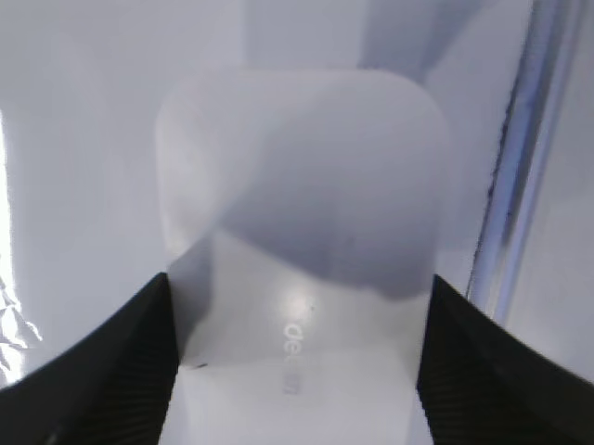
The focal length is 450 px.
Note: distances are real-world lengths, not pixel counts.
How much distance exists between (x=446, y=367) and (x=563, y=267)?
16.2 centimetres

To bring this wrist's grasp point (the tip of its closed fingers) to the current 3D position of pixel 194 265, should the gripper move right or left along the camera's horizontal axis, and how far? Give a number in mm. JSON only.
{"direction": "left", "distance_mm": 23}

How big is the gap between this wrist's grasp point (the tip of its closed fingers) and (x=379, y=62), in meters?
0.12

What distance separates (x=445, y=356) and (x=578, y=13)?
0.564 feet

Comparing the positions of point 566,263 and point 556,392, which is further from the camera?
point 566,263

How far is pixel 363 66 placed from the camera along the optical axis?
0.20m

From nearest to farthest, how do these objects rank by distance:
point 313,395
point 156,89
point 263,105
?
point 263,105, point 313,395, point 156,89

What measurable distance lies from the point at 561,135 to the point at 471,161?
1.62 inches

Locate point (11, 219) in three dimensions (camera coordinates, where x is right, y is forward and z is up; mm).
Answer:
(-134, 214, -6)

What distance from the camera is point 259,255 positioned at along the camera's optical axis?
0.10 m

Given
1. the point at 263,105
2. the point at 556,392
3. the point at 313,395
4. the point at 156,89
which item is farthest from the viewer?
the point at 156,89

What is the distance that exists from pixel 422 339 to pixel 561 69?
15.3 cm

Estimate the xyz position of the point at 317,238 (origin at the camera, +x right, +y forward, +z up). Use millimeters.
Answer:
(4, 101, -7)

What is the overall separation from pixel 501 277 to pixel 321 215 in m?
0.16

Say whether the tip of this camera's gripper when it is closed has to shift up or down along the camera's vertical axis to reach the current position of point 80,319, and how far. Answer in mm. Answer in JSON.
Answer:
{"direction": "down", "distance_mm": 31}

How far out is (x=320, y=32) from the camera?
19.2 centimetres

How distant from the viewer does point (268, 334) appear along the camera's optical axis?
10.9cm

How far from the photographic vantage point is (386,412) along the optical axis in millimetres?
118

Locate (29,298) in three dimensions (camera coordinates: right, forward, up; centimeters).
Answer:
(-13.2, 22.4, -4.6)

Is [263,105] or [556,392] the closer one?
[556,392]

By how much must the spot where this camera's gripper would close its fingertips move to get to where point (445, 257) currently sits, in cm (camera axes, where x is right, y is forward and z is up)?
(7.1, 9.7, 0.1)

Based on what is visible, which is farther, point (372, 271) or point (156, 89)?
point (156, 89)

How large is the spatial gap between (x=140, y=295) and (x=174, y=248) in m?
0.01

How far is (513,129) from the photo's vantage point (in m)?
0.20

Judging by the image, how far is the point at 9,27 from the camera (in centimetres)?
19.2

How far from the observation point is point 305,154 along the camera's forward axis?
3.75 inches

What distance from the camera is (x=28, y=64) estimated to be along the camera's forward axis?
0.20 m
